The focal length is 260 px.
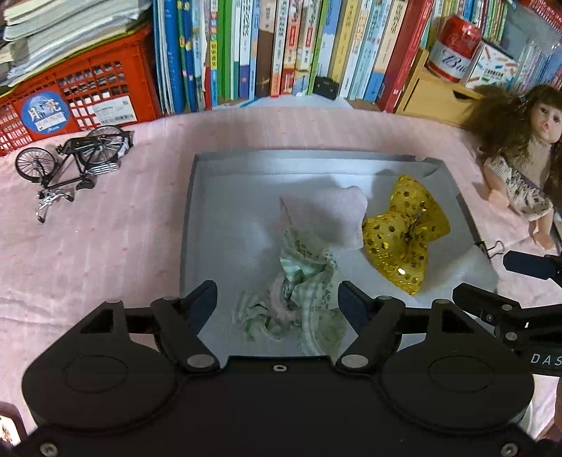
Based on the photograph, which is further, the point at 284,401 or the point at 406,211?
the point at 406,211

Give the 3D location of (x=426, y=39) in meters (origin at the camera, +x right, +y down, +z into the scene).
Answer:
(0.233, -0.288, 0.290)

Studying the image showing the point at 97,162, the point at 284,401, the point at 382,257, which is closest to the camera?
the point at 284,401

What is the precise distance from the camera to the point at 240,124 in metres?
0.324

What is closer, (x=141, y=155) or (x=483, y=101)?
(x=141, y=155)

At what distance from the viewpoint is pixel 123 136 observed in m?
0.276

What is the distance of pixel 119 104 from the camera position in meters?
0.274

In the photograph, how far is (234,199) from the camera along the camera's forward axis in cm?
25.7

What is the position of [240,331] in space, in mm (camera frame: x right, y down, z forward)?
(-31, 88, 196)

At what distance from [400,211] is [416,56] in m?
0.261

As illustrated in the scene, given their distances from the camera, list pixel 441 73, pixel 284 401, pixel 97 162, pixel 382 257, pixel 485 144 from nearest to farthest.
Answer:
pixel 284 401
pixel 382 257
pixel 97 162
pixel 441 73
pixel 485 144

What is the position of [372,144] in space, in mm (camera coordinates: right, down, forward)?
(127, -105, 330)

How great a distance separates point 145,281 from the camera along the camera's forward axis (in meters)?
0.208

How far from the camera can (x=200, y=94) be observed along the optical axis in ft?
1.041

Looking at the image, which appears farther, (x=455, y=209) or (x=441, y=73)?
(x=441, y=73)

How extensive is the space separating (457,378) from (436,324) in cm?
2.9

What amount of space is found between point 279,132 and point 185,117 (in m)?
0.130

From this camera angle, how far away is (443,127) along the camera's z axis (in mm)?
381

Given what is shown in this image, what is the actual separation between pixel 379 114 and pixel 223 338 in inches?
14.91

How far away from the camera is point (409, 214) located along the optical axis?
228mm

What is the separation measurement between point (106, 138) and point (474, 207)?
50.1 cm

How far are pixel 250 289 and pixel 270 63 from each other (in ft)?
0.984

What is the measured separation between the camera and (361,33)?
11.50 inches
